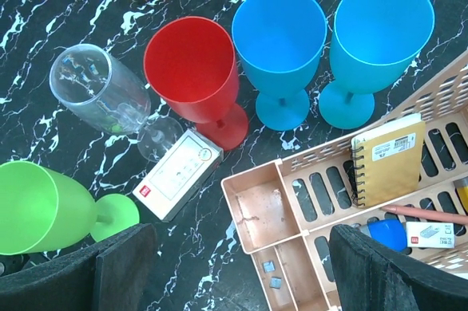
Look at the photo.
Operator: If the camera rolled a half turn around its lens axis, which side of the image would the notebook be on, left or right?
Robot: left
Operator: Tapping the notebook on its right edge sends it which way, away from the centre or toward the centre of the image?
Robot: toward the centre
